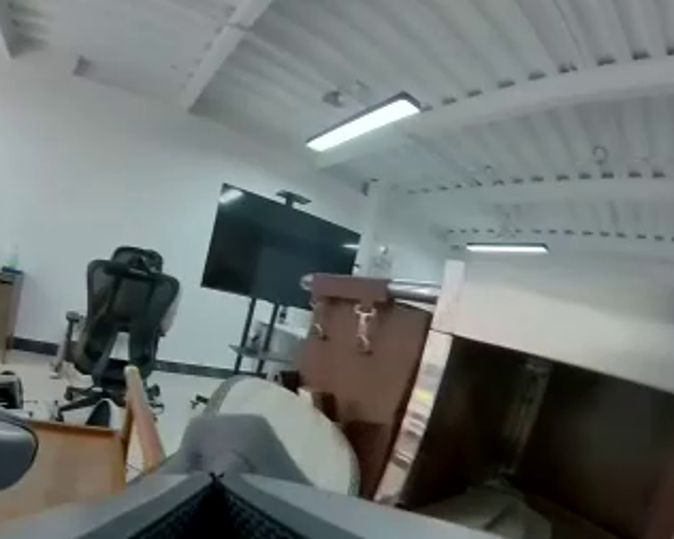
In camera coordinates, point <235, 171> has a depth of 328 centimeters.
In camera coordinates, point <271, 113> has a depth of 325 centimeters.
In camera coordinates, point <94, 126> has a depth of 230 centimeters.
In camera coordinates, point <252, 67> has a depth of 254 centimeters.
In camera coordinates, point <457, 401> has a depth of 38 centimeters.
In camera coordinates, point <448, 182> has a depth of 417 centimeters.
